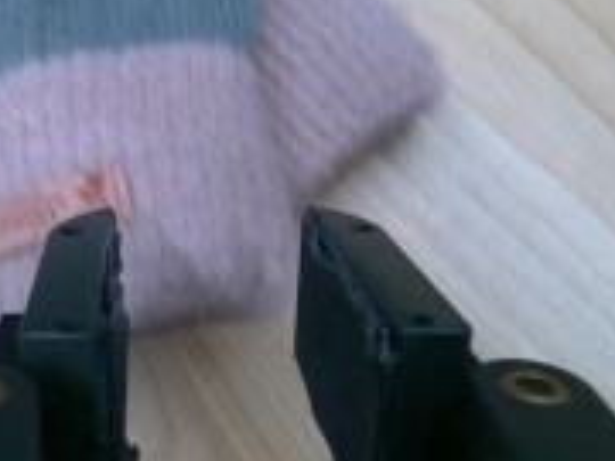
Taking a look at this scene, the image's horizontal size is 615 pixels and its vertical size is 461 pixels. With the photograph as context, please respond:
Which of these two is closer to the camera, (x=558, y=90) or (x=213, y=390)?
(x=213, y=390)

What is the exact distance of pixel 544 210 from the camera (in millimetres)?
168

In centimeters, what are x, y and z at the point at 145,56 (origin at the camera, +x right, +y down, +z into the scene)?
(-3.3, -3.5, 14.7)

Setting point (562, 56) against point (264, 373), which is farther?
point (562, 56)

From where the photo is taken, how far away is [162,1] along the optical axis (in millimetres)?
151

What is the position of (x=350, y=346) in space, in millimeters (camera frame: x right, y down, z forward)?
(4, 13, 85)

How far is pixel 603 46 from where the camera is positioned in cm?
17.8

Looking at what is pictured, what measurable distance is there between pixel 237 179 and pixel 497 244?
2.26 inches

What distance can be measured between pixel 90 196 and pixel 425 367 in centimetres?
8.0

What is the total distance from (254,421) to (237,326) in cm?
1.9

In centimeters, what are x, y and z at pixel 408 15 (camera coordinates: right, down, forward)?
(2.2, -4.8, 17.5)

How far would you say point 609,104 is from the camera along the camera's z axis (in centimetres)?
17.6

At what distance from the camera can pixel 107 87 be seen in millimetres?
144

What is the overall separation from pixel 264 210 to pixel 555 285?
0.064 metres

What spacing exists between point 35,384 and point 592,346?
0.125 metres

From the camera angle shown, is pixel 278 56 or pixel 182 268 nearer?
pixel 182 268

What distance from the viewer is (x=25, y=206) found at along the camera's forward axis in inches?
5.31

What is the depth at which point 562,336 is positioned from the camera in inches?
6.41

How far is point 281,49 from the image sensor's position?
0.528ft

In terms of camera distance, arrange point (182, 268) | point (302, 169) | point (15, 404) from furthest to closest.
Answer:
point (302, 169), point (182, 268), point (15, 404)

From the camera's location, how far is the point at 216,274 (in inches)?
5.39

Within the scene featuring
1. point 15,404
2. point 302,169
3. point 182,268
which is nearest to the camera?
point 15,404
